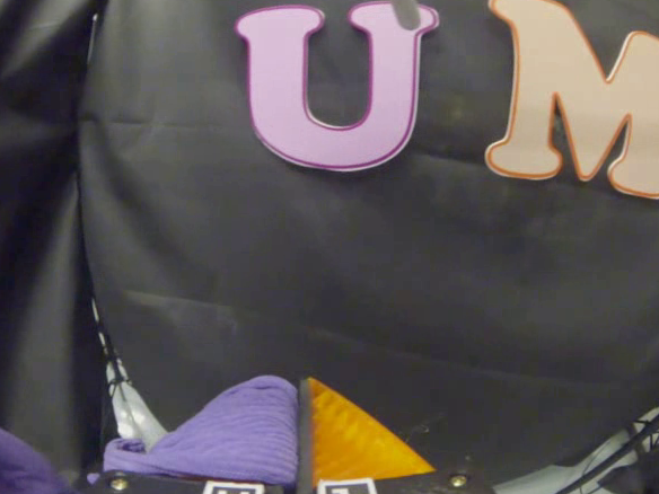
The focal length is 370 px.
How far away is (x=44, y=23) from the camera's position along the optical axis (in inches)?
13.87

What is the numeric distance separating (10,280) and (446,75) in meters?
0.796

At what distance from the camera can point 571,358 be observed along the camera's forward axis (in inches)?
19.25

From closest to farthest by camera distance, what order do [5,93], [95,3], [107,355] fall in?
[5,93] → [95,3] → [107,355]

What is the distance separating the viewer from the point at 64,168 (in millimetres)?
524

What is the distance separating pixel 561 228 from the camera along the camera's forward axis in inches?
17.59

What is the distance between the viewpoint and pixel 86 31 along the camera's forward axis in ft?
1.476

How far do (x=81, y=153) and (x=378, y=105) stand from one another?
1.771ft

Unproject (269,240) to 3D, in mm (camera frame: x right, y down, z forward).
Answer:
(-94, -11, 553)

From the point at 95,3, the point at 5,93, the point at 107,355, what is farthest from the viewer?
the point at 107,355

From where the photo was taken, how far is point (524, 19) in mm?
335

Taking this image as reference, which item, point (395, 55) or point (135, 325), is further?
point (135, 325)

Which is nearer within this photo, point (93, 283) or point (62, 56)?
point (62, 56)

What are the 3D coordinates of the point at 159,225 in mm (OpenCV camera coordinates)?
(-286, -41, 557)

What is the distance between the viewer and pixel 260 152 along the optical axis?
1.705ft

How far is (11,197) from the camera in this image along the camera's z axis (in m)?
0.417

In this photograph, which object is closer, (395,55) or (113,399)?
(395,55)

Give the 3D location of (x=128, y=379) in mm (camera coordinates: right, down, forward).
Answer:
(-500, 393, 753)

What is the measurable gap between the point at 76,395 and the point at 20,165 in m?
0.559

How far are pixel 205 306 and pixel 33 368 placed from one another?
409 millimetres

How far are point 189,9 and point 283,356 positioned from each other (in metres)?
0.727

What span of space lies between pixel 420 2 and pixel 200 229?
0.529 meters

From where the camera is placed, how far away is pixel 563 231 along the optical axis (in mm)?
447
